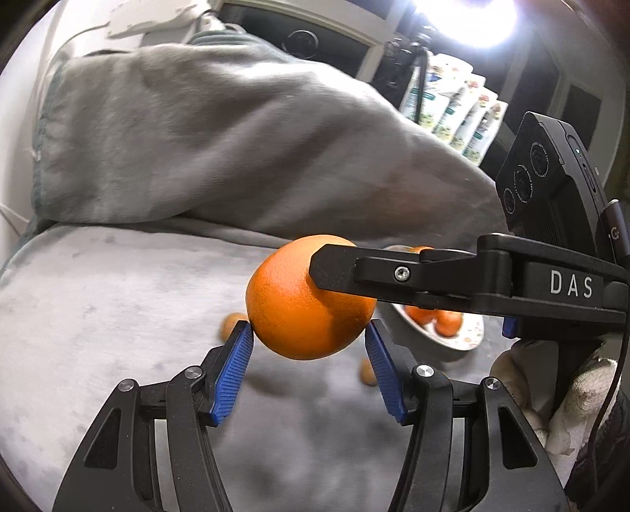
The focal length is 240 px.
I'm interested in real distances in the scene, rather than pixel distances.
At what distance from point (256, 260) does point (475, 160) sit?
58.5 cm

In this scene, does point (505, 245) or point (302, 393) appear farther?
point (302, 393)

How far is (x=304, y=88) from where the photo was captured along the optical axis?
0.18 meters

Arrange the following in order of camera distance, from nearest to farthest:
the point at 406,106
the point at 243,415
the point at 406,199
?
the point at 243,415, the point at 406,199, the point at 406,106

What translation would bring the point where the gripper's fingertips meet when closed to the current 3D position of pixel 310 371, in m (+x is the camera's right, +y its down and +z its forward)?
(0.000, 0.054, 0.052)

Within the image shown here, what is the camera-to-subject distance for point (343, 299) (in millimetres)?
105

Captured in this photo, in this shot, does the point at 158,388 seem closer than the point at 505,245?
No

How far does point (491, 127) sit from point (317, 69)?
515 mm

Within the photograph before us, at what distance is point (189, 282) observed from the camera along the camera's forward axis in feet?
0.66

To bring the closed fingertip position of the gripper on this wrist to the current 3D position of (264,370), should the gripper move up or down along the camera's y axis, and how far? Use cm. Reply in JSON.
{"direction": "down", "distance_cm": 4.8}

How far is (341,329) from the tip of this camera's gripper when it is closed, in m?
0.03

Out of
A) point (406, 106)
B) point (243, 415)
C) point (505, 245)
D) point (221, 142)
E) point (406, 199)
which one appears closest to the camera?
point (505, 245)

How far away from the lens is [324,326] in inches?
4.02

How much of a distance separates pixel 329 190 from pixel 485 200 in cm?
30.1

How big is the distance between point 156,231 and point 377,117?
271 millimetres

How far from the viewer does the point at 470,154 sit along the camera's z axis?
473mm

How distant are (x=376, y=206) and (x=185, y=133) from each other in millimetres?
232

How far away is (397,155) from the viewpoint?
24.4 centimetres

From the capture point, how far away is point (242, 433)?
0.417 feet

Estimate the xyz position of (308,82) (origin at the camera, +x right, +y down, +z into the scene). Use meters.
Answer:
(-0.002, -0.170, 0.184)

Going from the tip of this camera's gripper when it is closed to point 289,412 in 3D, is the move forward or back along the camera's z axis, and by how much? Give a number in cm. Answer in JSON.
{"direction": "forward", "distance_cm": 2.0}

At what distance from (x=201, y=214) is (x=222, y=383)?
0.731 feet

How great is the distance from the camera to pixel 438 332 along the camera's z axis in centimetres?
26.0

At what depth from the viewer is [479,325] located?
0.866 ft

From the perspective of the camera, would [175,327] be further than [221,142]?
No

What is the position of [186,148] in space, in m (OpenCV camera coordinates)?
(-0.114, -0.104, 0.184)

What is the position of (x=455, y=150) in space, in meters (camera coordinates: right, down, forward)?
(0.211, -0.163, 0.280)
